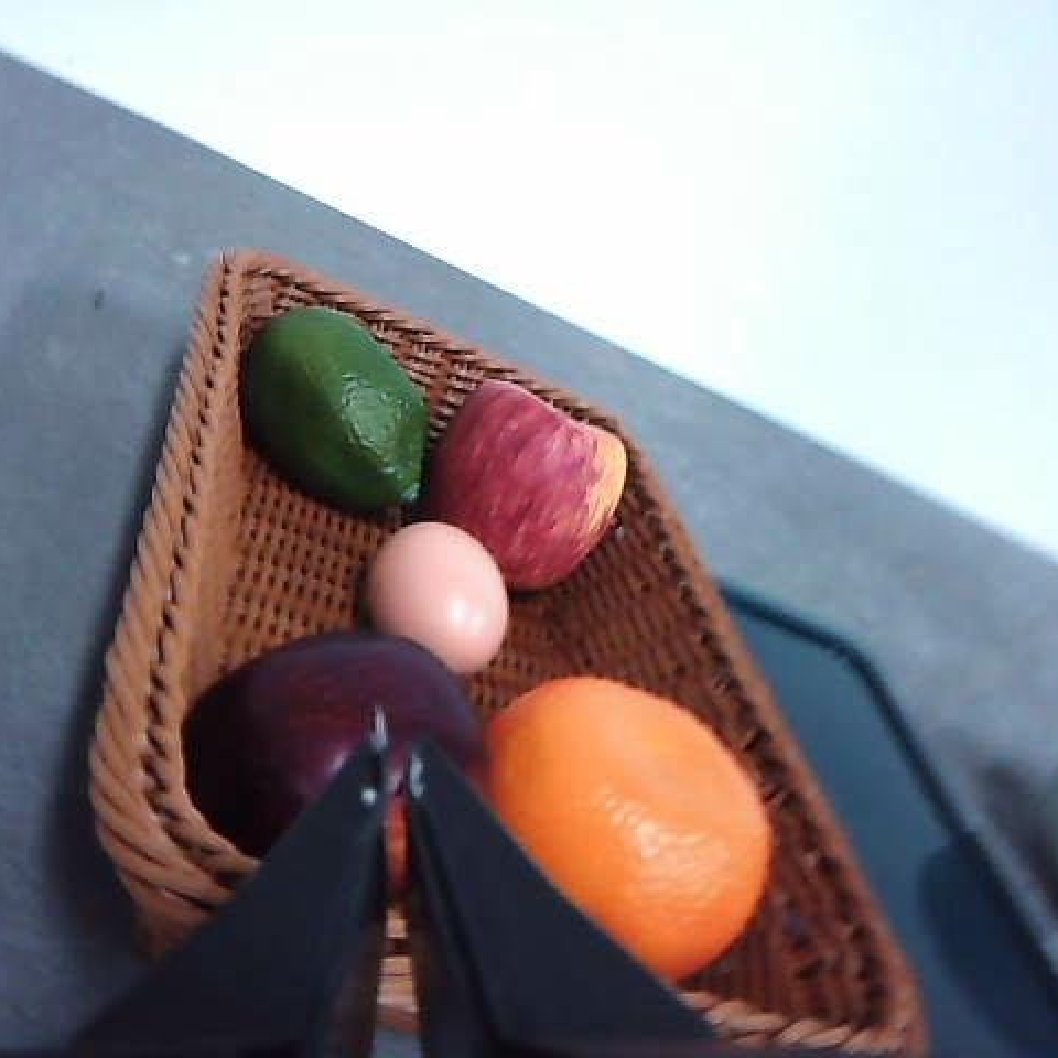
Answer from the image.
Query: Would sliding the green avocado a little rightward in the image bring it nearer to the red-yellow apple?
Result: Yes
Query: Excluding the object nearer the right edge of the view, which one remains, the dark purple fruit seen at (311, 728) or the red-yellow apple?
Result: The dark purple fruit
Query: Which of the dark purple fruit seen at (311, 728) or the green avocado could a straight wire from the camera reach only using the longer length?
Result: The green avocado
